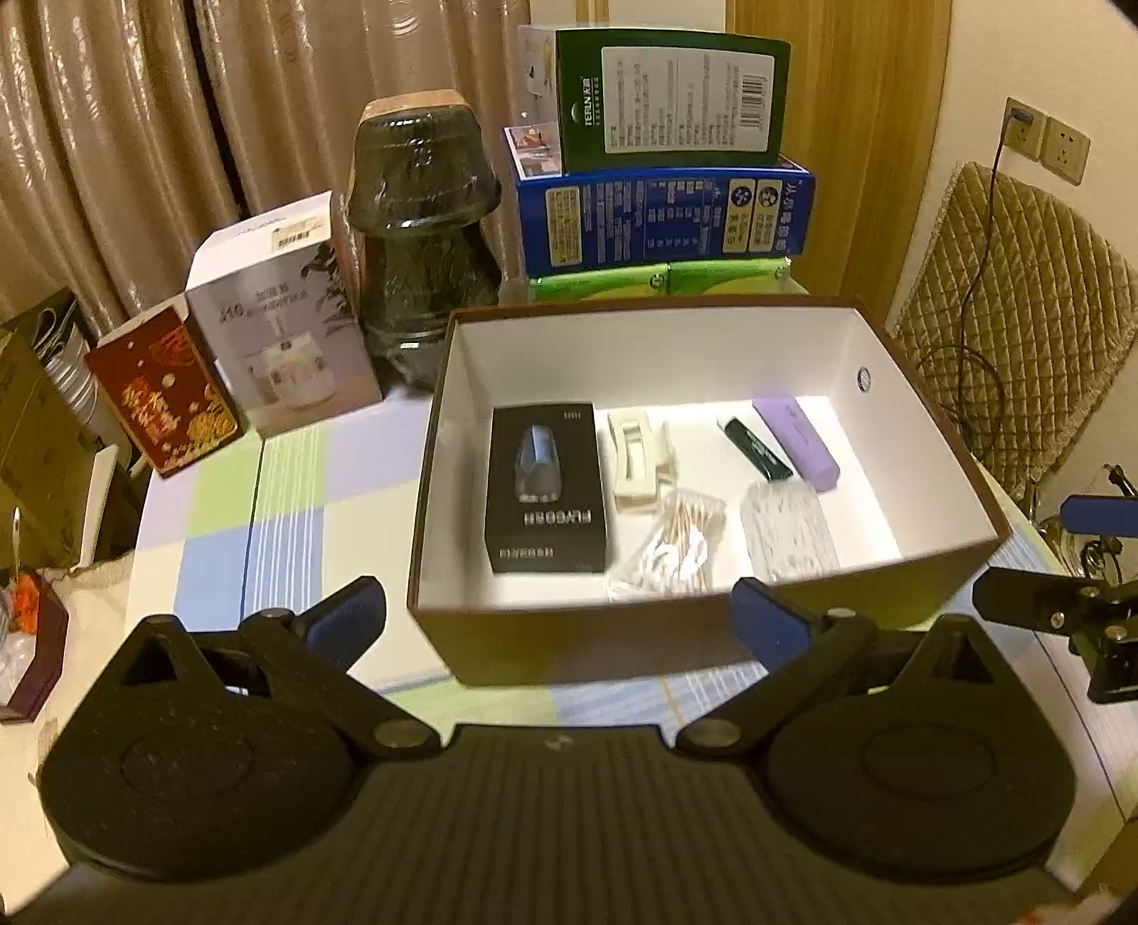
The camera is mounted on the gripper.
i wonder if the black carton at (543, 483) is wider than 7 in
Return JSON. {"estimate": false}
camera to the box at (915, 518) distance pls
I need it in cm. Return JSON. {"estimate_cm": 33.4}
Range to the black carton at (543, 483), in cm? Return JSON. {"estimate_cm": 36.6}
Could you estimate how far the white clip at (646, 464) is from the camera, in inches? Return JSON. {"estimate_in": 15.8}
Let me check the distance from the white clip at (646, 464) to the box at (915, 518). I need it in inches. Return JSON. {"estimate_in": 8.6}
